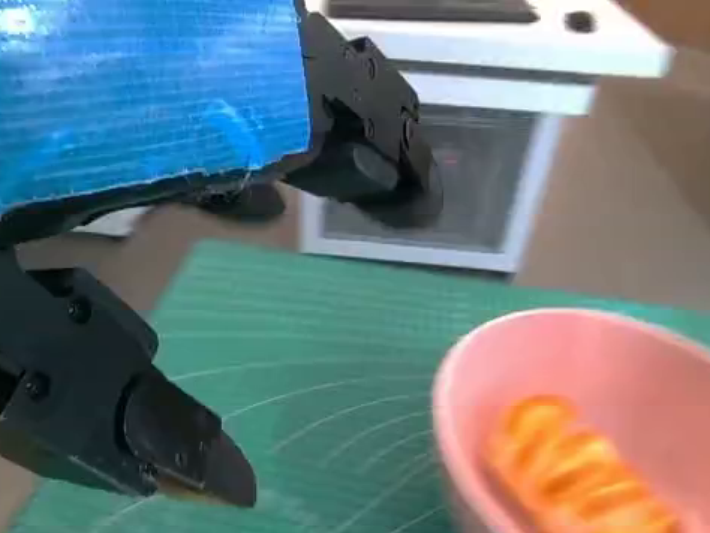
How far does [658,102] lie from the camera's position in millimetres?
3207

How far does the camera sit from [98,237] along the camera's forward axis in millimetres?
1742

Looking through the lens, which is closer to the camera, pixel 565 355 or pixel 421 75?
pixel 565 355

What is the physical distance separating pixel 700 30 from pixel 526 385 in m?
3.767

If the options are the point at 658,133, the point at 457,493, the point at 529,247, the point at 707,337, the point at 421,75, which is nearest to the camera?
the point at 457,493

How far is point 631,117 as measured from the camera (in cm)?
299.6

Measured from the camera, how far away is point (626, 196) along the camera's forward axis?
7.590ft

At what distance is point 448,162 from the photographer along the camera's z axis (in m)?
1.523

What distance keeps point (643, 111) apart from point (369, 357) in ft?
10.148

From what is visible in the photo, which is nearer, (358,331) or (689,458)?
(689,458)

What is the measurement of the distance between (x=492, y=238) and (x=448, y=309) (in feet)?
3.778

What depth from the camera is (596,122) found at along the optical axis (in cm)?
290.8

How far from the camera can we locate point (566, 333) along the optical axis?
385 mm

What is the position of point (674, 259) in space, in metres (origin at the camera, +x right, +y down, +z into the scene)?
(1.037, -0.022, 1.981)

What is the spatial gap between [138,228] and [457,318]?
1501 mm

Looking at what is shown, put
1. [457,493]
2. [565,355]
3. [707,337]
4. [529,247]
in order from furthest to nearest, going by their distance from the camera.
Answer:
1. [529,247]
2. [707,337]
3. [565,355]
4. [457,493]

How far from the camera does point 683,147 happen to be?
2.728 metres

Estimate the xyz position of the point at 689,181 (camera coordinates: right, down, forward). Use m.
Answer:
(1.341, -0.341, 2.450)

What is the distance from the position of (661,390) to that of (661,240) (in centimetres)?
189.5

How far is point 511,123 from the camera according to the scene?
1.427 metres

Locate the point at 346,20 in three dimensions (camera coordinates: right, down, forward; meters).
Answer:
(-0.016, -0.458, 1.089)

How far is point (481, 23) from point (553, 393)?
931mm

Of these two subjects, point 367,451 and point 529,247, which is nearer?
point 367,451
